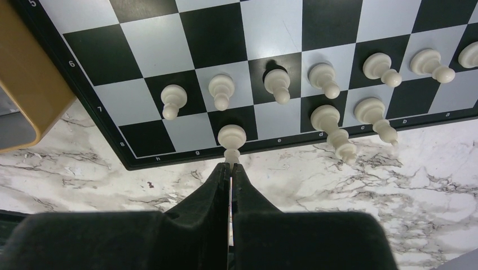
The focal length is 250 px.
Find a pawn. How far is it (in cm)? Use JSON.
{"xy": [425, 64], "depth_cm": 14.4}
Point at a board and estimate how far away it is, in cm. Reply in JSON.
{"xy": [127, 47], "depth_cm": 13.3}
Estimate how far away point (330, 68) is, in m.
0.144
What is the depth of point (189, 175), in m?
0.231
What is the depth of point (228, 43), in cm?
13.5
